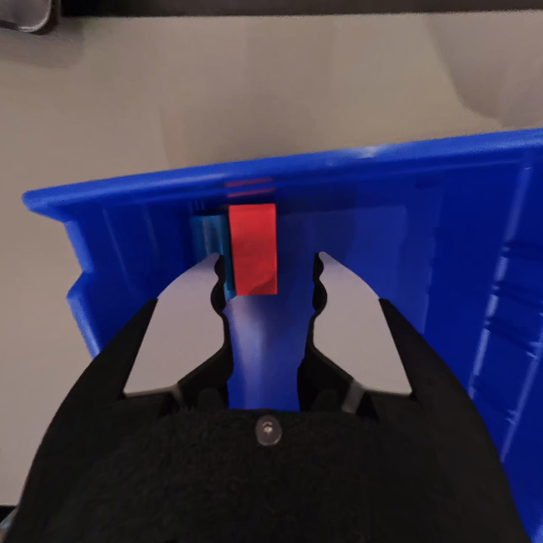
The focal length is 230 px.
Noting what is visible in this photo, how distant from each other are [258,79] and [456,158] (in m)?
0.131

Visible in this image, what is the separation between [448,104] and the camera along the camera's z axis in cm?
14.8

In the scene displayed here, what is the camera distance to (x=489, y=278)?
0.134 metres

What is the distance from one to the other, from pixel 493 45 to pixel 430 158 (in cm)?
14.8

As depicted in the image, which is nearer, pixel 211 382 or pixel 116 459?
pixel 116 459

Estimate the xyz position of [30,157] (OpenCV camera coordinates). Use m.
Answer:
(-0.172, -0.081, 0.162)

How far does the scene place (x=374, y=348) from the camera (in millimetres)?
71

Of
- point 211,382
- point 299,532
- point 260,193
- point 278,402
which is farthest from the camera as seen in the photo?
point 278,402

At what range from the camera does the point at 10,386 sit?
0.235 metres

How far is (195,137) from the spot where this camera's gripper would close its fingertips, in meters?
0.098

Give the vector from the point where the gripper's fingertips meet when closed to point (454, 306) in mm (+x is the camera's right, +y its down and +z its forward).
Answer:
(132, 35, 20)

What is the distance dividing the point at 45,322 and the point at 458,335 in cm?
34.4

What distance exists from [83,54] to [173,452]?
8.65 inches

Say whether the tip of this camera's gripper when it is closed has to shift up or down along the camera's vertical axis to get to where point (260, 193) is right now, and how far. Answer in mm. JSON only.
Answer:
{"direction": "up", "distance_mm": 31}

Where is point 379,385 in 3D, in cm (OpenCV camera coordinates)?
(2.9, 3.1, 6.1)

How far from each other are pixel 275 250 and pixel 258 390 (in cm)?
15.7

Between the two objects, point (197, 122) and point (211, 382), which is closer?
point (211, 382)

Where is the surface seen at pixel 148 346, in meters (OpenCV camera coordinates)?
(-0.039, 0.024, 0.072)

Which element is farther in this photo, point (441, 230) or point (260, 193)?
point (441, 230)

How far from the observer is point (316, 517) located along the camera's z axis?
0.038 meters

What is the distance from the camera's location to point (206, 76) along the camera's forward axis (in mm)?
145

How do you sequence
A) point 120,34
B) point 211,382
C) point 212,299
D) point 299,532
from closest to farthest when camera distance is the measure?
point 299,532, point 211,382, point 212,299, point 120,34

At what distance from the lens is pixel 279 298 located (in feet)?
0.635

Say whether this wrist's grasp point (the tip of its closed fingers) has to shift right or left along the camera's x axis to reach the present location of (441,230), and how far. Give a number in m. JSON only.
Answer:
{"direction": "right", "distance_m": 0.125}

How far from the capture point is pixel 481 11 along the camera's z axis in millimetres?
132

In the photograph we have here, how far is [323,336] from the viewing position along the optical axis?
75mm
